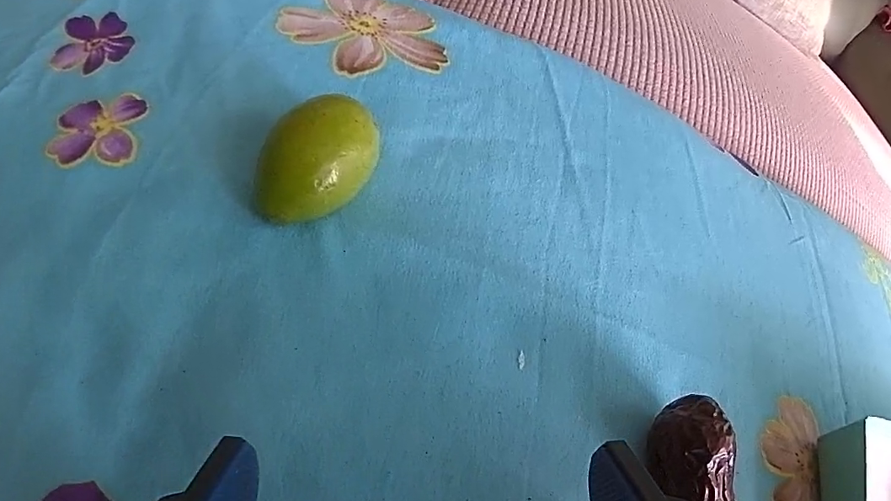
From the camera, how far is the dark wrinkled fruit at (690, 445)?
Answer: 15.0 centimeters
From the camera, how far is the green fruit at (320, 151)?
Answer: 16.1 centimeters
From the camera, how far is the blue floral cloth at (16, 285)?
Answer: 12.9 centimeters
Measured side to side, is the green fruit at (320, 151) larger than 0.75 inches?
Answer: yep
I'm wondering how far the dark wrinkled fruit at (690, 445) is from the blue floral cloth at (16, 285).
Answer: 22.7 centimeters
